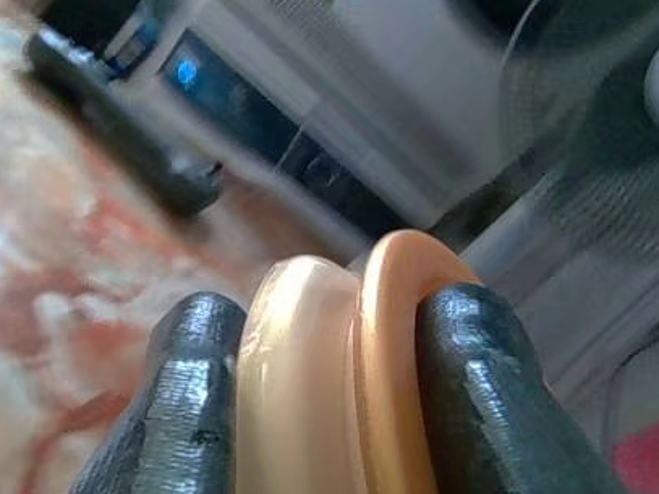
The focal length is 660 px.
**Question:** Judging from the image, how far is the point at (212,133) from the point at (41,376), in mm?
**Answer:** 696 mm

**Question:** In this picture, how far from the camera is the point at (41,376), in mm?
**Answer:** 267 mm

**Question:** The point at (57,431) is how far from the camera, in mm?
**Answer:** 248 mm

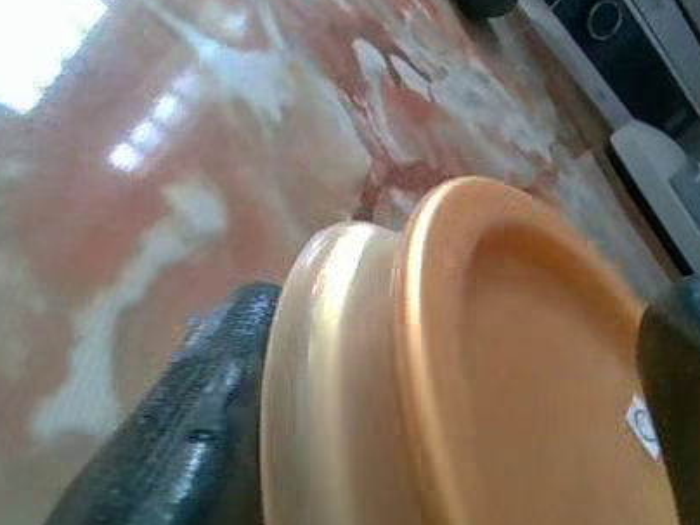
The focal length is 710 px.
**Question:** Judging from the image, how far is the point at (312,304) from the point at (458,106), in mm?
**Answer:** 302 mm

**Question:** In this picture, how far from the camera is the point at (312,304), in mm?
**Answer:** 86 mm

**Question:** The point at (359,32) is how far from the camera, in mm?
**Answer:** 312 mm

